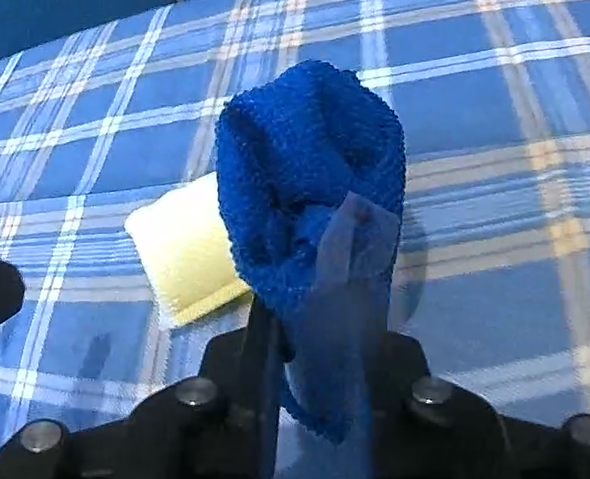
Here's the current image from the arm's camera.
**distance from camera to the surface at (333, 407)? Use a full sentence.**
Looking through the camera, the surface at (333, 407) is about 12.6cm away.

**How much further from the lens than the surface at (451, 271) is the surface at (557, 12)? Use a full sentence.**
The offset in depth of the surface at (557, 12) relative to the surface at (451, 271) is 5.7cm.

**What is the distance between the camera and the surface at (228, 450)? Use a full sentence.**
In this image, the depth of the surface at (228, 450) is roughly 7.6cm.

